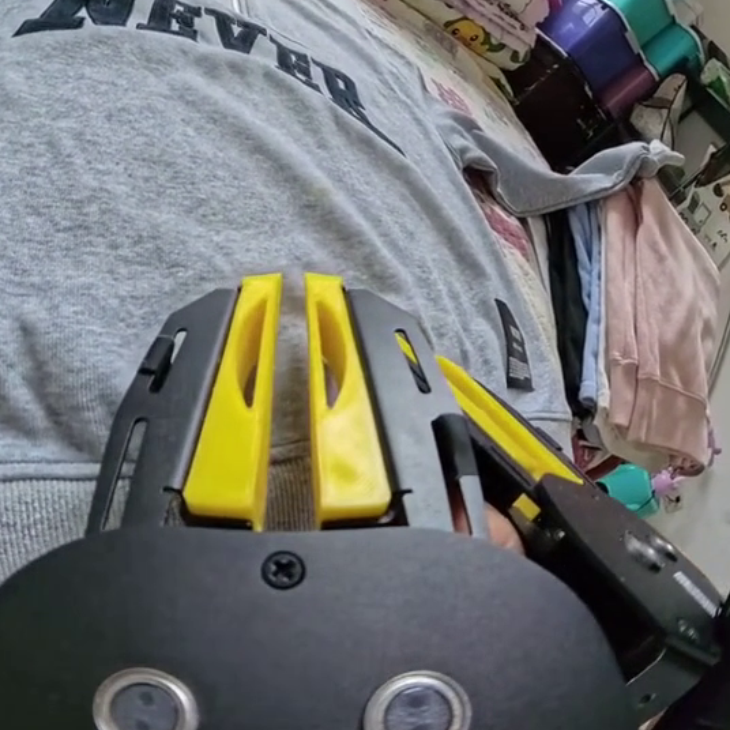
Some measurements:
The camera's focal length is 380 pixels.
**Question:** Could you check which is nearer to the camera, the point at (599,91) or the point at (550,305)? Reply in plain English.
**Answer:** The closer one is the point at (550,305).

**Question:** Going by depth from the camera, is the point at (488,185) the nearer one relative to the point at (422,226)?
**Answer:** no

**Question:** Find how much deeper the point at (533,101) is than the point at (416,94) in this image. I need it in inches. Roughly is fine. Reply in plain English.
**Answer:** 43 in farther.

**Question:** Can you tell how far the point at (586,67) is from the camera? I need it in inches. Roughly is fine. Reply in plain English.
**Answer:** Roughly 59 in from the viewpoint.

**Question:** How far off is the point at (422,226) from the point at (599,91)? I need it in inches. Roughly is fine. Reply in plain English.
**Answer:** About 90 in, straight-line.

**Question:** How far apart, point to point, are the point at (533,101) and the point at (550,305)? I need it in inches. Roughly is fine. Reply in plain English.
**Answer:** About 69 in apart.

